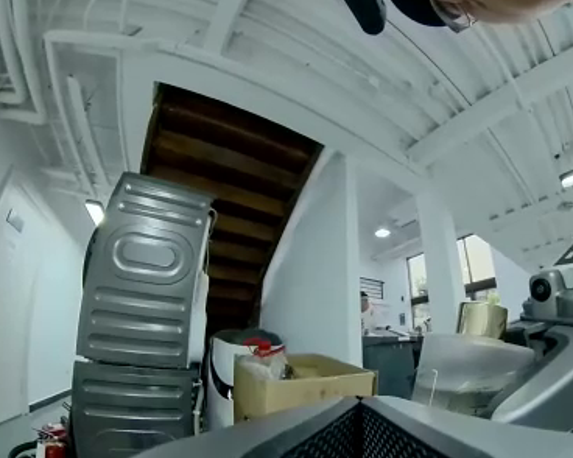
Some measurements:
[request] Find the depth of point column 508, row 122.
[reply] 1.366 metres
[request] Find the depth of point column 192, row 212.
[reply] 1.193 metres
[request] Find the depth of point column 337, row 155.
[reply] 1.937 metres
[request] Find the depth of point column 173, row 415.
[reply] 0.793 metres
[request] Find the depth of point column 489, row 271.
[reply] 3.338 metres
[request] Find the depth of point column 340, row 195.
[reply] 1.697 metres
